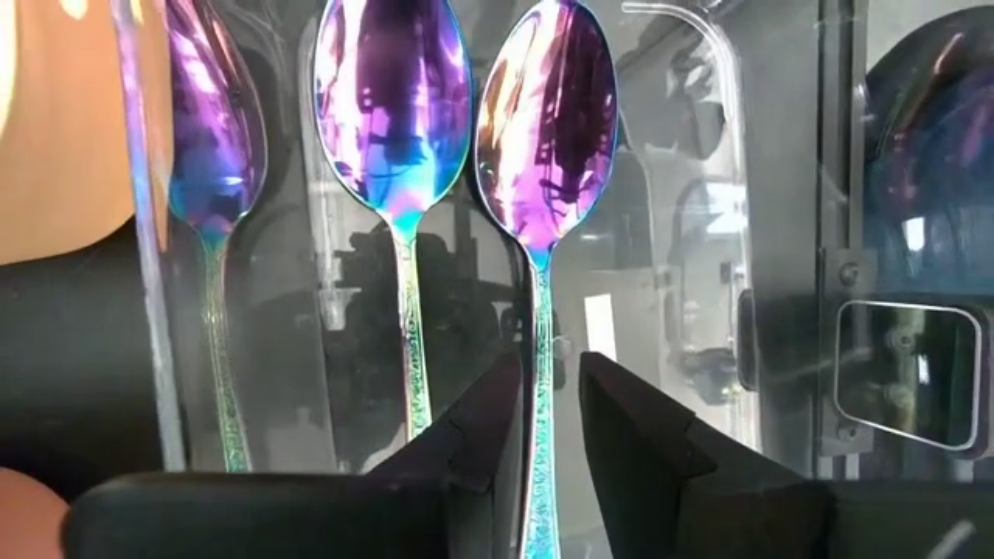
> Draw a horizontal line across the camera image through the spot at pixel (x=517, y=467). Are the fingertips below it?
no
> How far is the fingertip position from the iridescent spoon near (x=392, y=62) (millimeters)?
87
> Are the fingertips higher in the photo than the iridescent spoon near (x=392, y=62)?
no
